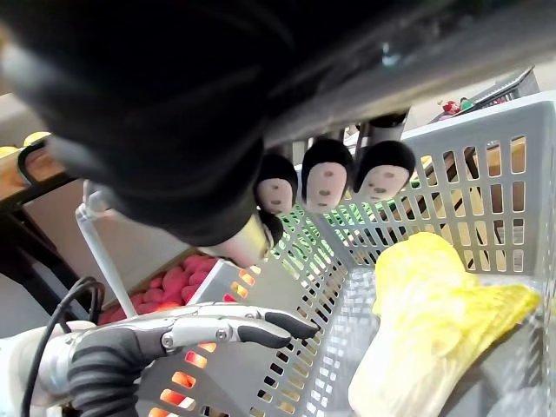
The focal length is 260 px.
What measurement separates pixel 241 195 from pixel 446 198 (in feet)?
1.027

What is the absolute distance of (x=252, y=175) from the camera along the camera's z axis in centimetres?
7.1

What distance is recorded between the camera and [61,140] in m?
0.056

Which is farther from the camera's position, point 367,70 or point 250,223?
point 250,223

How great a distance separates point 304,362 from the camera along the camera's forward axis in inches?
12.84

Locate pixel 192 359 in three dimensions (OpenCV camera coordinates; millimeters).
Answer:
(-69, 124, 229)

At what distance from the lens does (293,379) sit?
1.015 feet

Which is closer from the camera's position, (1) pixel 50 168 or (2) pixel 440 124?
(2) pixel 440 124

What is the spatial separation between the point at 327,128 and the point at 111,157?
0.159 feet

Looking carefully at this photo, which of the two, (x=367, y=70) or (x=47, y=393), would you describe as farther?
(x=47, y=393)

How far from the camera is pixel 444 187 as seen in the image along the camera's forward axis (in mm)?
253

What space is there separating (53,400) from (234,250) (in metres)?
0.239

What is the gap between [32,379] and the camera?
0.200m

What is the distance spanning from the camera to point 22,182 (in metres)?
0.533

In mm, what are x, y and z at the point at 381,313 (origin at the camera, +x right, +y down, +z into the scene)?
(122, 106, 289)

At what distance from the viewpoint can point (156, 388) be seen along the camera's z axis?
0.212 metres

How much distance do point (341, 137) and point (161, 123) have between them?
0.211 feet
